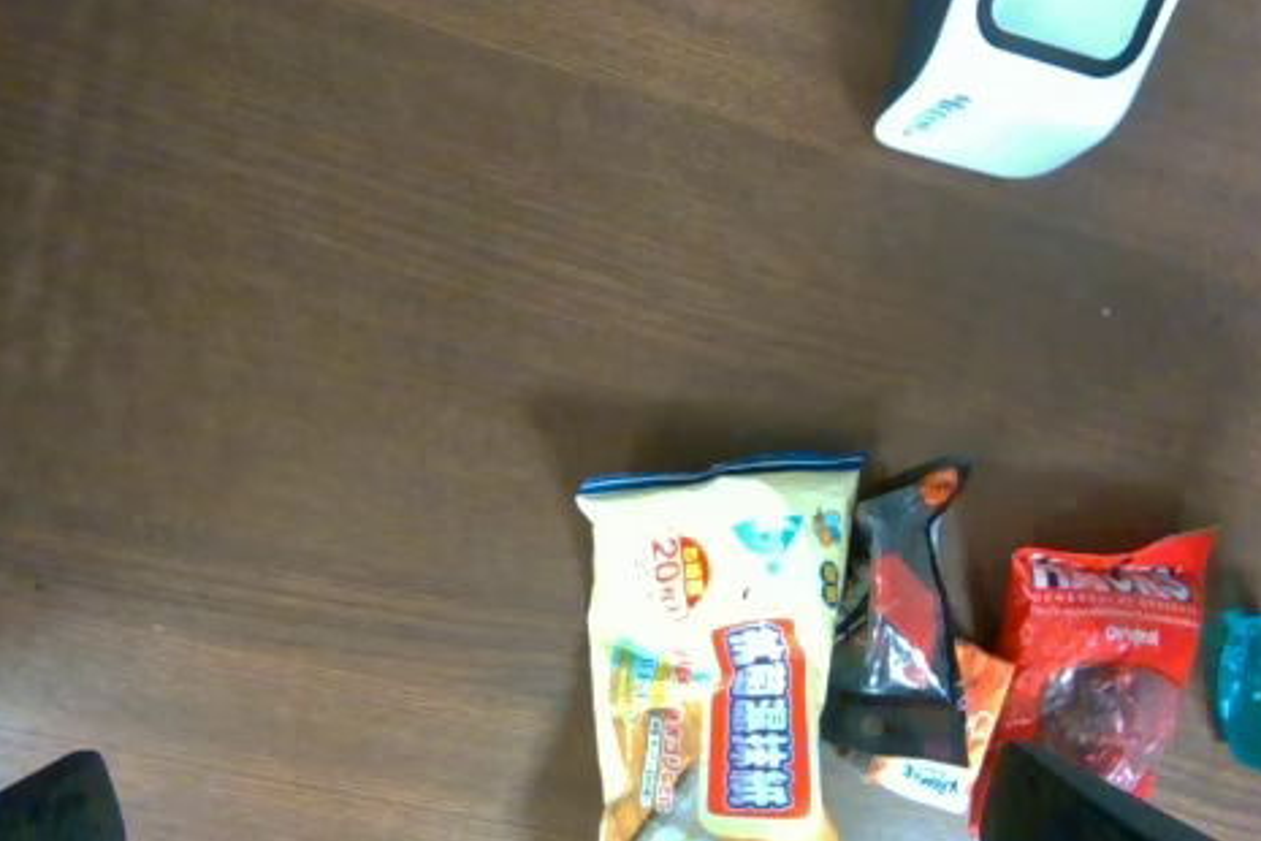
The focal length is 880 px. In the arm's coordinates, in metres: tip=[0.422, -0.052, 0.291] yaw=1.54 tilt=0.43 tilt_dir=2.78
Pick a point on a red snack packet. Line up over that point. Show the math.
Red snack packet: pixel (1102, 633)
Going straight down, the gripper lands at: (457, 527)
Gap right in the picture ≈ 0.292 m
Gap up in the picture ≈ -0.046 m
Picture right, in the arm's axes = (cos(yaw), sin(yaw)) = (cos(1.54), sin(1.54)) = (0.031, 1.000)
Picture up, in the arm's axes = (-sin(yaw), cos(yaw)) = (-1.000, 0.031)
Move = gap right × picture right + gap up × picture up = 0.292 × (0.031, 1.000) + (-0.046) × (-1.000, 0.031) = (0.055, 0.291) m
New position = tip + move = (0.422, -0.052) + (0.055, 0.291) = (0.477, 0.239) m
Distance to move = √(0.055² + 0.291²) = 0.296 m
Already lined up (within 0.02 m)? 0.296 ≥ 0.02, so no
